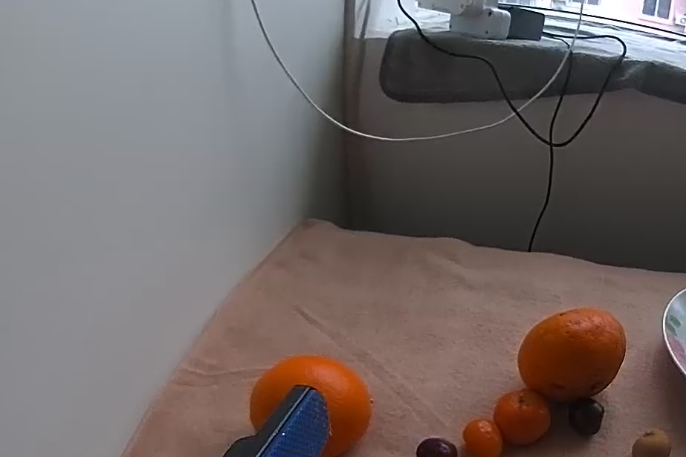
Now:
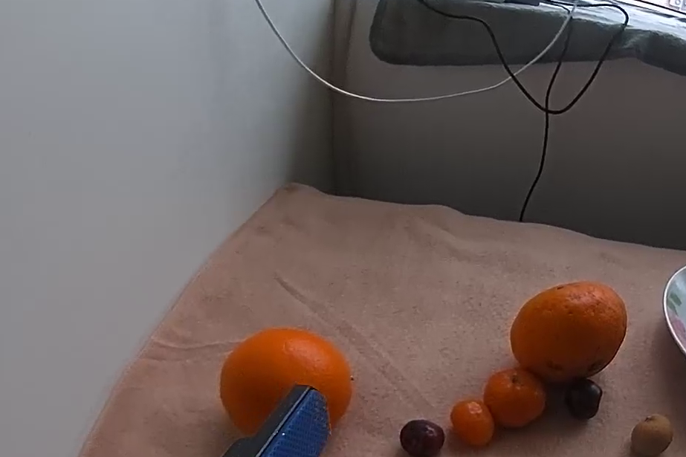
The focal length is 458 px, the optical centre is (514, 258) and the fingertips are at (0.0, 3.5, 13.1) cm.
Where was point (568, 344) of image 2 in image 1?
[569, 366]
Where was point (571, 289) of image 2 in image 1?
[572, 315]
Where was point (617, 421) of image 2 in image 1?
[619, 436]
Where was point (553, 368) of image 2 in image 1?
[557, 389]
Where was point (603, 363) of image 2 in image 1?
[605, 383]
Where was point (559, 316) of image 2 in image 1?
[560, 341]
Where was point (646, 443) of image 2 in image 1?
[646, 456]
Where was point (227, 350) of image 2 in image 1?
[253, 376]
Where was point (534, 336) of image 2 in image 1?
[538, 359]
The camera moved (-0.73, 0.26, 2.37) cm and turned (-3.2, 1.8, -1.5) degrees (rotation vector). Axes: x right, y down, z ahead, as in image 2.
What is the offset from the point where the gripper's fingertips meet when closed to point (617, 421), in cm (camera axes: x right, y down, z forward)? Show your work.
Same point in image 1: (619, 436)
Lens distortion: significant, but it mostly cancels in the depth
With the camera's turn undone = (619, 436) rotated by (3.2, -1.8, 1.5) degrees = (598, 409)
Parallax in x = 598 - 617 = -19 px
Pixels from centre = 598 - 514 = 84 px
Depth = (focal length · move right - pixels from centre · move ahead) / parallax = (458 · (-0.73) - 84 · 2.37) / (-19) = (-334.34 - 199.08) / (-19) = -533.42 / (-19) = 28.1 cm
Right of the camera ≈ 6.8 cm
Down from the camera ≈ 10.7 cm
From the fingertips = (right, down, depth) - fingertips = (6.8, 10.7, 28.1) - (0.0, 3.5, 13.1) = (6.8, 7.2, 15.0) cm
Would closing now pinch that exact spot? no
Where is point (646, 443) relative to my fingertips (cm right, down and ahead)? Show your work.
Same point in image 1: (646, 456)
Lens distortion: significant, but it mostly cancels in the depth
With the camera's turn undone = (646, 456) rotated by (3.2, -1.8, 1.5) degrees = (623, 428)
Parallax in x = 623 - 646 = -23 px
Pixels from centre = 623 - 514 = 109 px
Depth = (focal length · move right - pixels from centre · move ahead) / parallax = (458 · (-0.73) - 109 · 2.37) / (-23) = (-334.34 - 258.33) / (-23) = -592.67 / (-23) = 25.8 cm
Right of the camera ≈ 8.1 cm
Down from the camera ≈ 11.4 cm
From the fingertips = (right, down, depth) - fingertips = (8.1, 11.4, 25.8) - (0.0, 3.5, 13.1) = (8.1, 7.9, 12.7) cm
Would closing now pinch that exact spot? no
